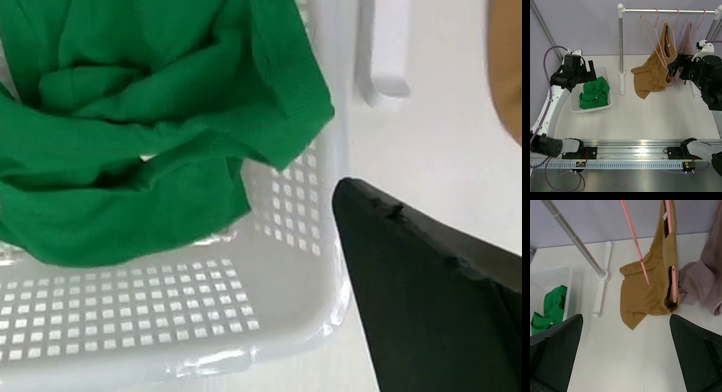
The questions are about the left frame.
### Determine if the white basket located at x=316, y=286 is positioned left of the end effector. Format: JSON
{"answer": false}

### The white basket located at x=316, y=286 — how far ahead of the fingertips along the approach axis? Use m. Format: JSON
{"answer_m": 0.057}

